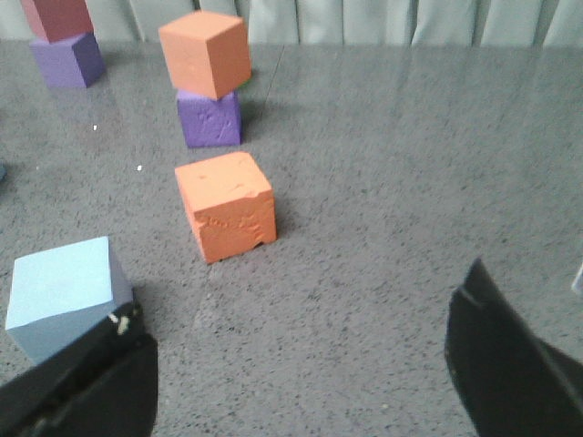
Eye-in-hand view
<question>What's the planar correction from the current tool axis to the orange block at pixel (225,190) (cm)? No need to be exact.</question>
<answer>The in-plane displacement from the gripper axis to the orange block at pixel (225,190) amounts to 5 cm to the left and 4 cm down.</answer>
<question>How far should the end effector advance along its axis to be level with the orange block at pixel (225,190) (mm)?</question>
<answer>Around 226 mm forward.</answer>
